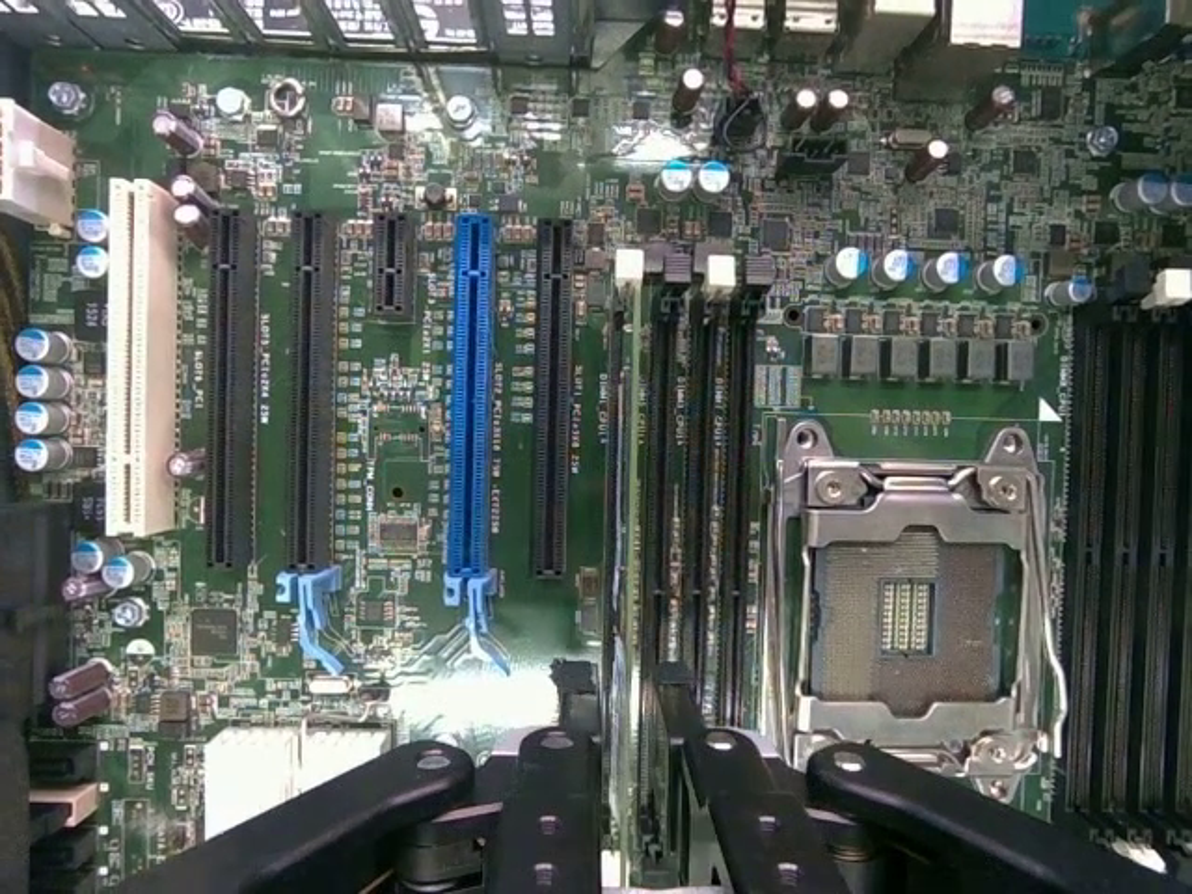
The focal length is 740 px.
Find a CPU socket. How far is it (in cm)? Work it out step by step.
Position in the image: (913, 596)
Opposite edges: (780, 606), (1049, 616)
Size in the image = sqrt((1049 - 780)^2 + (616 - 606)^2) = 269 px
Actual size ≈ 7.3 cm
Distance = focal length * actual size / size in the image = 740 * 7.3 / 269 = 20.1 cm
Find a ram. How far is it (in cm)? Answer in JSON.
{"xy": [628, 505], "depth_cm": 18.6}
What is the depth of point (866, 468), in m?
0.193
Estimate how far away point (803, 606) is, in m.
0.190
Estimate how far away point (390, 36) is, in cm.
18.1
